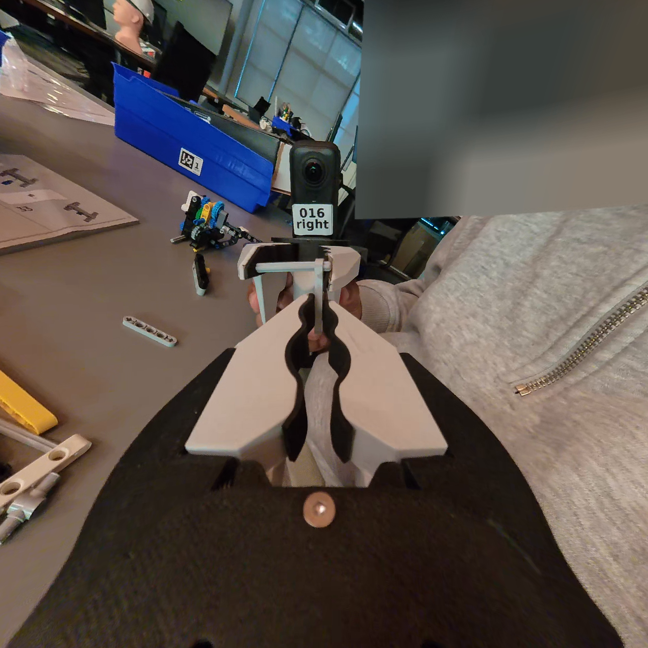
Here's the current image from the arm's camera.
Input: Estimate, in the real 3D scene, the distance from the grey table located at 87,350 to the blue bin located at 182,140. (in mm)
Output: roughly 468 millimetres
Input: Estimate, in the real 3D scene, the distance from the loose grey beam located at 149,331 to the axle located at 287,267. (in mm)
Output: roughly 134 millimetres
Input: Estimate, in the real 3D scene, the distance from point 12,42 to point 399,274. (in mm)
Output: roughly 3914 millimetres
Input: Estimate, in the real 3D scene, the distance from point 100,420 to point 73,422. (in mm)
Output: roughly 11 millimetres
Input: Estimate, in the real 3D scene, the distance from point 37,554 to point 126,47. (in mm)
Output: roughly 3114 millimetres
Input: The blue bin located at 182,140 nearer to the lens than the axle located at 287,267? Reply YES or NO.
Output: NO
